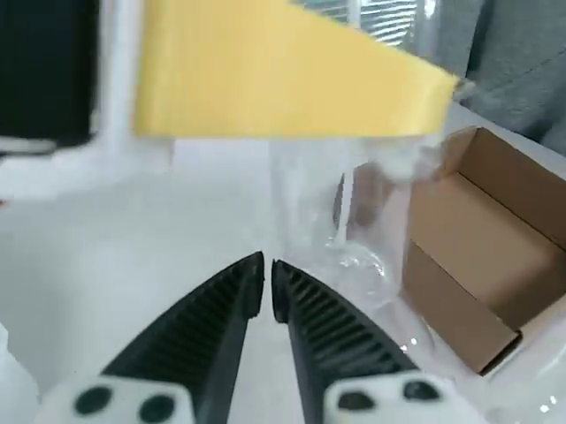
Tell me if point (197, 148) is beyond 20 centimetres from the camera. (yes/no)
=> Yes
Tell me if point (426, 299) is beyond 32 centimetres from the camera. (yes/no)
=> No
Tell me if point (240, 397) is beyond 10 centimetres from the camera. (yes/no)
=> Yes
Tell me if point (530, 224) is beyond 74 centimetres from the camera. (yes/no)
=> No
